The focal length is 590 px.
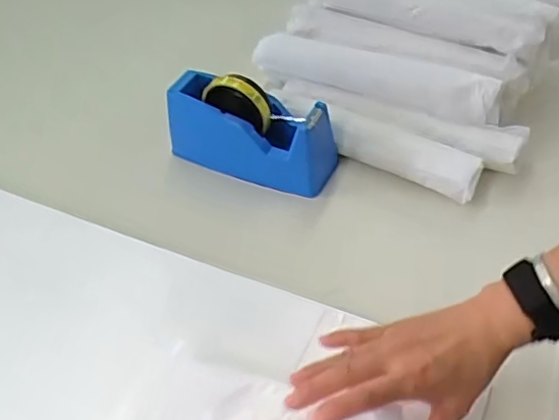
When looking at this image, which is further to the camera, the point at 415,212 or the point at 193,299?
the point at 415,212

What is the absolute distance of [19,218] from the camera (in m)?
0.664

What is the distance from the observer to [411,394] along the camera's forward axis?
0.412 m

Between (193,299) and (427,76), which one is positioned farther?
(427,76)

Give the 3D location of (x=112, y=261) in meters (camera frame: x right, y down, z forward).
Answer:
(-0.170, 0.052, 0.601)

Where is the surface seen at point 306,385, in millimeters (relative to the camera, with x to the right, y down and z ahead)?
(20, 126, 424)

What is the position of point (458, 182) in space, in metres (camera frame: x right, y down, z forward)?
(0.186, -0.028, 0.614)

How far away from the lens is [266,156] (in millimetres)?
641

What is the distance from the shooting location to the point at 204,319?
1.802 feet

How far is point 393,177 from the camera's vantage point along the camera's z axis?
656mm

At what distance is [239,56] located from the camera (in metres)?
1.273

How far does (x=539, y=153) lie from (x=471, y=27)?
15.5cm

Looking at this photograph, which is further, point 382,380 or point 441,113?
point 441,113

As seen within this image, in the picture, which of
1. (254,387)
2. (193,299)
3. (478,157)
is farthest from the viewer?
(478,157)

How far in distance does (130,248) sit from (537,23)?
1.581 ft

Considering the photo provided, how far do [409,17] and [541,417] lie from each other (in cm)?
42.7

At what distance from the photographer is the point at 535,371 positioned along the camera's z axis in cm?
48.4

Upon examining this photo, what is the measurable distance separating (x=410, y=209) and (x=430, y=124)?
95 millimetres

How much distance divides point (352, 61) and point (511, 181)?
0.719 ft

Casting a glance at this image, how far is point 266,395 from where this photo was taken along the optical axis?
47.5cm

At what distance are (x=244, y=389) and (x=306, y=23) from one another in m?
0.421

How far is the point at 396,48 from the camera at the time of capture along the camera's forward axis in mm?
663

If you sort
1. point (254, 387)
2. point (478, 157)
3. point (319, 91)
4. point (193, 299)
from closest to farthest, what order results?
point (254, 387)
point (193, 299)
point (478, 157)
point (319, 91)
